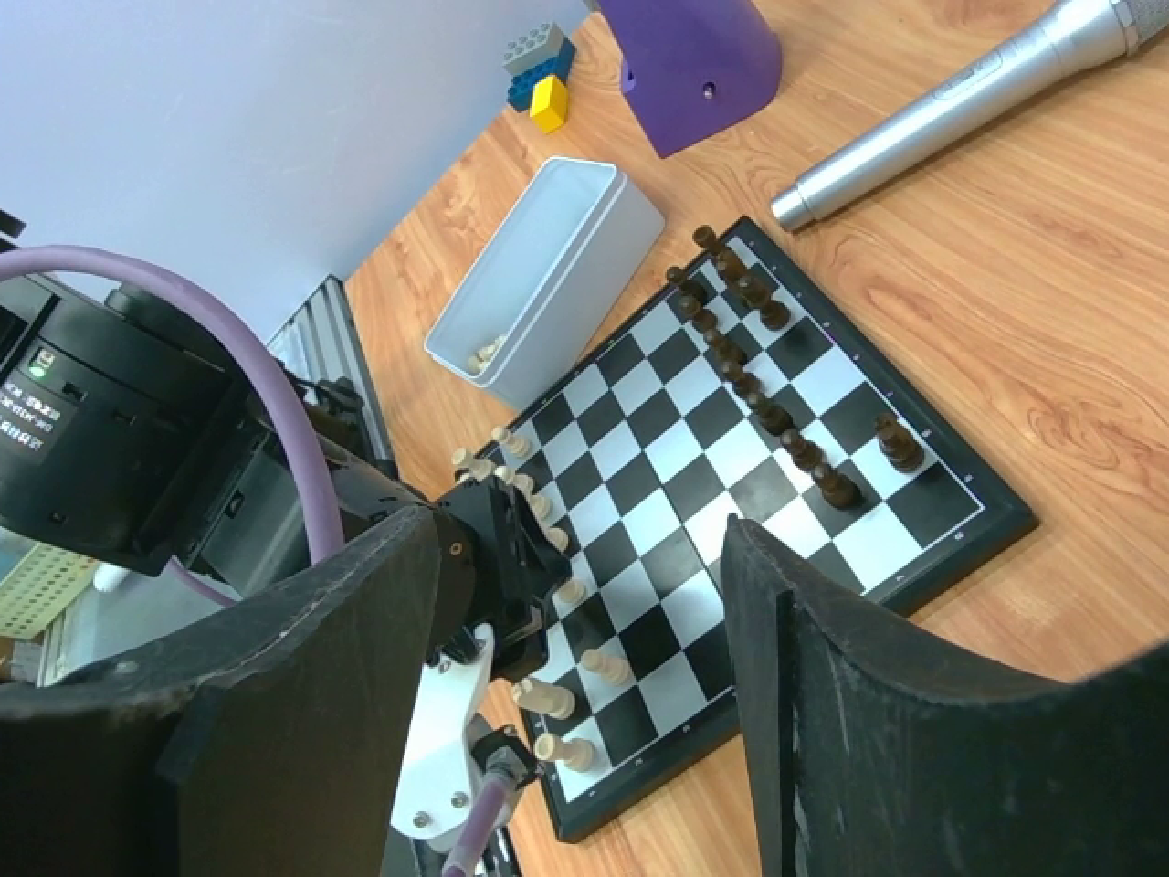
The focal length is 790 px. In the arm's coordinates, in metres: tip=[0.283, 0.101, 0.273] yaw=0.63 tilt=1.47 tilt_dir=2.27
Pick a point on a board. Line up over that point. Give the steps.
Board: at (656, 461)
Where the gripper would land: (937, 754)
Offset right in the image ≈ -0.125 m
Offset up in the image ≈ 0.179 m
Image right, in the arm's axes = (cos(yaw), sin(yaw)) = (cos(0.63), sin(0.63)) = (0.808, 0.589)
Image up, in the arm's axes = (-sin(yaw), cos(yaw)) = (-0.589, 0.808)
Move = offset right × image right + offset up × image up = -0.125 × (0.808, 0.589) + 0.179 × (-0.589, 0.808) = (-0.206, 0.071) m
Goal = tip + move = (0.283, 0.101) + (-0.206, 0.071) = (0.077, 0.172) m
Distance to move = √((-0.206)² + 0.071²) = 0.218 m
Lined up to begin with (within 0.02 m)? 0.218 ≥ 0.02, so no
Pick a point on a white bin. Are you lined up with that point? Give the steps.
White bin: at (565, 256)
Where the gripper would land: (937, 754)
Offset right in the image ≈ -0.168 m
Offset up in the image ≈ 0.340 m
Image right, in the arm's axes = (cos(yaw), sin(yaw)) = (cos(0.63), sin(0.63)) = (0.808, 0.589)
Image up, in the arm's axes = (-sin(yaw), cos(yaw)) = (-0.589, 0.808)
Move = offset right × image right + offset up × image up = -0.168 × (0.808, 0.589) + 0.340 × (-0.589, 0.808) = (-0.336, 0.176) m
Goal = tip + move = (0.283, 0.101) + (-0.336, 0.176) = (-0.053, 0.277) m
Distance to move = √((-0.336)² + 0.176²) = 0.379 m
Lined up (within 0.02 m)? 0.379 ≥ 0.02, so no
